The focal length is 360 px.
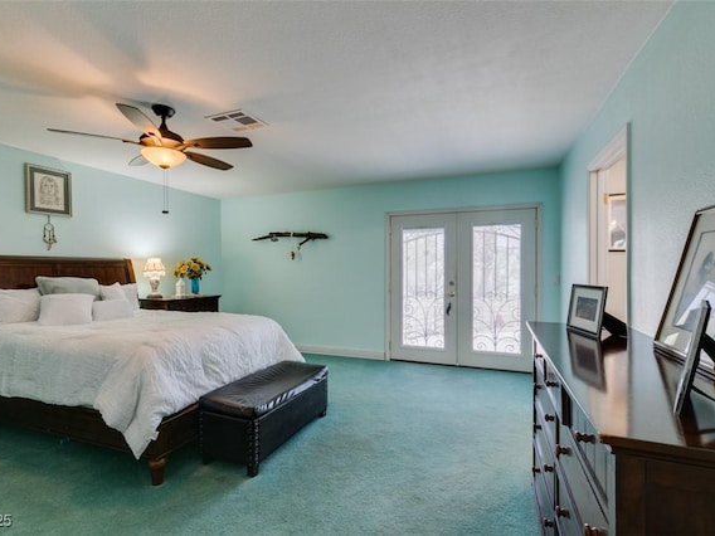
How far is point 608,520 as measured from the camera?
2.62 feet

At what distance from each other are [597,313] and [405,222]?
11.1ft

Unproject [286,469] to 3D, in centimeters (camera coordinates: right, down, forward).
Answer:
(-46, 131, 234)

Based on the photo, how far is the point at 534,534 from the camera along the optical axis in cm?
181

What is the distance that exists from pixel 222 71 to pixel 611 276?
330 centimetres

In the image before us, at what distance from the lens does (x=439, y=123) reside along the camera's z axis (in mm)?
2936

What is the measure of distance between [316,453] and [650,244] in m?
2.33

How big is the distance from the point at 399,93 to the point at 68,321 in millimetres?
3239

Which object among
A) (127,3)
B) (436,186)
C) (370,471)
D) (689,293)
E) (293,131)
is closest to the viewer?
(689,293)

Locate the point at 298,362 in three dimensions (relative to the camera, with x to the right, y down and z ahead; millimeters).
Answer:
(-535, 859, 3279)

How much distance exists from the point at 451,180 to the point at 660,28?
299 centimetres

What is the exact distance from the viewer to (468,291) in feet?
15.2

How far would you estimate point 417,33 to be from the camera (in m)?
1.78

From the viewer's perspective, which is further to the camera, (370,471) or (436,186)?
(436,186)

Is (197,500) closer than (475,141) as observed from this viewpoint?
Yes

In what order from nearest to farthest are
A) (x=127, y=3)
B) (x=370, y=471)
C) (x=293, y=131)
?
(x=127, y=3), (x=370, y=471), (x=293, y=131)

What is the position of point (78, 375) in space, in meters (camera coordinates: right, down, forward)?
(-1.81, 0.70, 2.29)

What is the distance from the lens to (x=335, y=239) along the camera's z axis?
5272 millimetres

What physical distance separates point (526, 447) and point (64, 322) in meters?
3.81

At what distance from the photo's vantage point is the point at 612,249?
9.69ft

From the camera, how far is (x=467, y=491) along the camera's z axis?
2.16m

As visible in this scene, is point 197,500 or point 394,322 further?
point 394,322

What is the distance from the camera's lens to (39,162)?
352 cm
